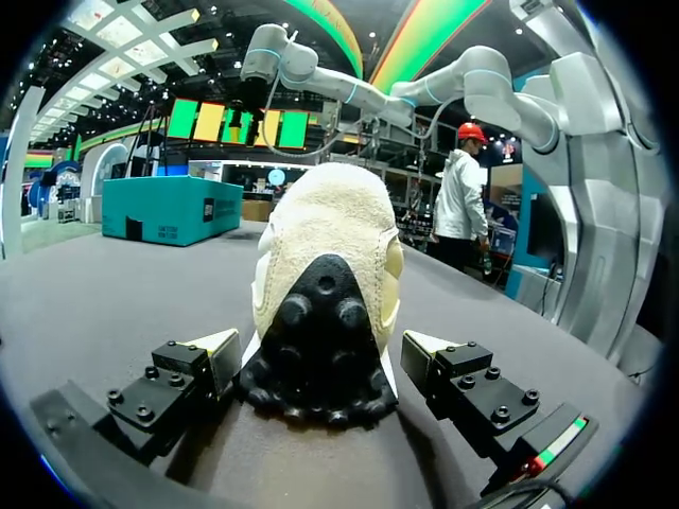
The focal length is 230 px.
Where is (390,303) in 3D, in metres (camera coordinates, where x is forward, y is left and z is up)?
(0.095, -0.026, -0.022)

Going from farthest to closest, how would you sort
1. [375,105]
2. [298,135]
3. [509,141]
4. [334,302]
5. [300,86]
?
[298,135], [509,141], [375,105], [300,86], [334,302]

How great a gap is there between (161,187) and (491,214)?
14.362 feet

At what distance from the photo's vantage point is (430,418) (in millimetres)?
93

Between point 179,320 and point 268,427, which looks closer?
point 268,427

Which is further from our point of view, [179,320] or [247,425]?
[179,320]

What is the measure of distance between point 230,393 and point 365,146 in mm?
2583

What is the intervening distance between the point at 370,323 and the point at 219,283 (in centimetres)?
22.5

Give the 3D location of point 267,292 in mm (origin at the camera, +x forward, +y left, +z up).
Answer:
(87, 26, -15)

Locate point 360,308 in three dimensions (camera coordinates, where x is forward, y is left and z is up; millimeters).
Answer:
(74, -9, -18)

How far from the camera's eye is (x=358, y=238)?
0.268 feet

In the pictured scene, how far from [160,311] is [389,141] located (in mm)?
2572

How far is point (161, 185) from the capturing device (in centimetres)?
33.9

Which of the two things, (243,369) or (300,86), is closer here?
(243,369)

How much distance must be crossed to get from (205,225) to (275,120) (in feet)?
16.060

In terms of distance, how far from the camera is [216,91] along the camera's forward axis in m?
3.726

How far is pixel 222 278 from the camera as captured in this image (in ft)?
0.869

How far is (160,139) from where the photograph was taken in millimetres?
1818

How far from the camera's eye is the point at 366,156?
232.6cm

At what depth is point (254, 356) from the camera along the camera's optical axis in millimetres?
95

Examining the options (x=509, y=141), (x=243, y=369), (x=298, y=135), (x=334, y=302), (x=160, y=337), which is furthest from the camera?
(x=298, y=135)

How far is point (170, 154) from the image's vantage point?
154.37 inches

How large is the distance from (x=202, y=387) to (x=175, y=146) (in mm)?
5914
